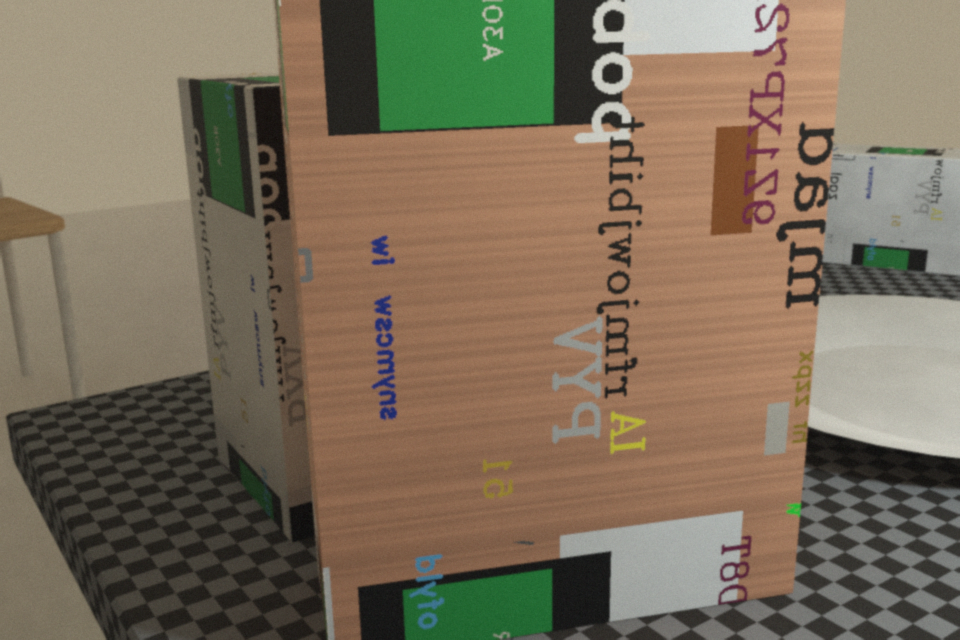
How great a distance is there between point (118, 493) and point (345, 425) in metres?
0.188

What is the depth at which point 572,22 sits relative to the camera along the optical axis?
264 millimetres

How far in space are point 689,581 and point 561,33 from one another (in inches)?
7.28

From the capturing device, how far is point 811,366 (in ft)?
1.027

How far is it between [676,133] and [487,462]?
0.372ft

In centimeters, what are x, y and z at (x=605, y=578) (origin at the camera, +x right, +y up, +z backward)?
(4.1, -8.5, -31.9)

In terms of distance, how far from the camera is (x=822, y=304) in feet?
2.006

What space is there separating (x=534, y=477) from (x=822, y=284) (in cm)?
49.1

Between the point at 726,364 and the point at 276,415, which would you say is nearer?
the point at 726,364

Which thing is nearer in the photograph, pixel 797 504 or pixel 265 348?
pixel 797 504

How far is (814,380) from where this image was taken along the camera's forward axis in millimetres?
524

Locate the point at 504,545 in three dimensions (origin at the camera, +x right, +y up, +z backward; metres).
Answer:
(0.008, -0.072, -0.306)

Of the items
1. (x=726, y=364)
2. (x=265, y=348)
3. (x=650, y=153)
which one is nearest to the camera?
(x=650, y=153)

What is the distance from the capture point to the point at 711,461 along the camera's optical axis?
1.033 ft

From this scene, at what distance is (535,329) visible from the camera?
0.943ft

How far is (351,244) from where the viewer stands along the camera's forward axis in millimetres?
268

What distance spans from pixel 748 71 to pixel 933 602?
0.637 ft

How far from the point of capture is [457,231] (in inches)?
10.76

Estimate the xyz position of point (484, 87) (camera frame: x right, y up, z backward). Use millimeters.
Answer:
(1, 63, -263)

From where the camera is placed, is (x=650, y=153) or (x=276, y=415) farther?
(x=276, y=415)

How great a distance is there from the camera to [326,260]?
0.877 ft

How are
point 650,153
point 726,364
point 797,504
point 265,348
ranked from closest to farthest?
point 650,153 → point 726,364 → point 797,504 → point 265,348

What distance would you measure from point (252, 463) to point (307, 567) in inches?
2.47
